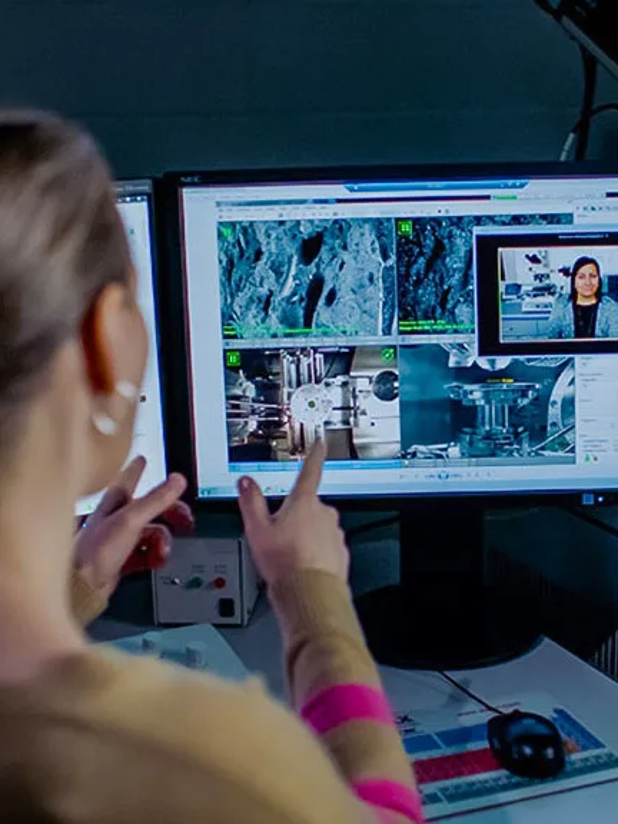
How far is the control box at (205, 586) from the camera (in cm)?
122.5
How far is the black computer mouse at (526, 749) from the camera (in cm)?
93.2
